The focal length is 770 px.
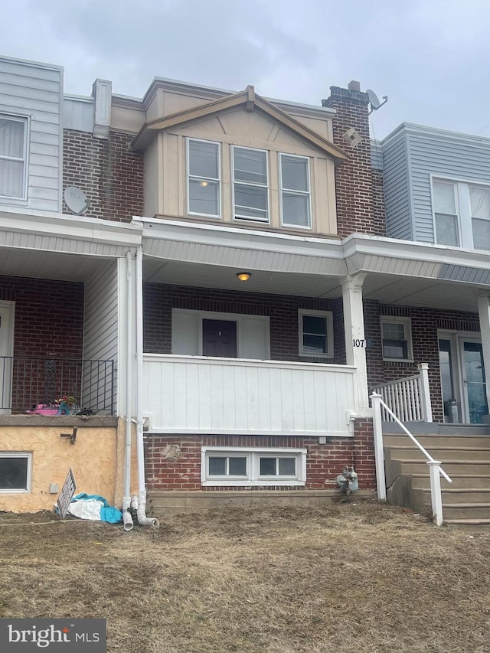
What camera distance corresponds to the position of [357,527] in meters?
9.40

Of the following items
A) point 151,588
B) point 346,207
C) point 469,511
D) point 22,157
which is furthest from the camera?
point 346,207

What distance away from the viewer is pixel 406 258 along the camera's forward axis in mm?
12719

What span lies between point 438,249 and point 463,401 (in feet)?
14.5

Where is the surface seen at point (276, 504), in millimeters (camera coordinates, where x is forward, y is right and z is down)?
(11047, 445, 2559)

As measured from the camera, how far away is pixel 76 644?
5082 millimetres

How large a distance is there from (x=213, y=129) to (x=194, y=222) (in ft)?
6.35

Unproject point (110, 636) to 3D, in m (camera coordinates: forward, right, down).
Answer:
(5.54, -0.97, 2.23)

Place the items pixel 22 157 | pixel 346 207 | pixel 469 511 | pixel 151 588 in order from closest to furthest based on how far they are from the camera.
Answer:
pixel 151 588
pixel 469 511
pixel 22 157
pixel 346 207

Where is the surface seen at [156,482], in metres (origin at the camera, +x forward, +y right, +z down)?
(10.55, -1.21, 2.14)

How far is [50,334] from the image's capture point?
1274cm

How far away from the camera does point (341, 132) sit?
51.3 ft

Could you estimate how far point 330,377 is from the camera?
39.4ft

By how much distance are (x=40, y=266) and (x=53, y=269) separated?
0.24 meters

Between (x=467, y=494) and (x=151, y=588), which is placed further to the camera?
(x=467, y=494)

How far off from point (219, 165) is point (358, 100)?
4282 mm

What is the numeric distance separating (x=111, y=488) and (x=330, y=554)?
3628 mm

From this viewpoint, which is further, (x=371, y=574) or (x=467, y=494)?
(x=467, y=494)

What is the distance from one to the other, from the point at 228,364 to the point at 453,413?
637 cm

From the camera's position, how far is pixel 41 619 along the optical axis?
5598 millimetres

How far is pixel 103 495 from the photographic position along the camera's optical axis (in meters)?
10.3

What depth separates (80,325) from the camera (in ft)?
42.4

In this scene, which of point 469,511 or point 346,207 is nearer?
point 469,511
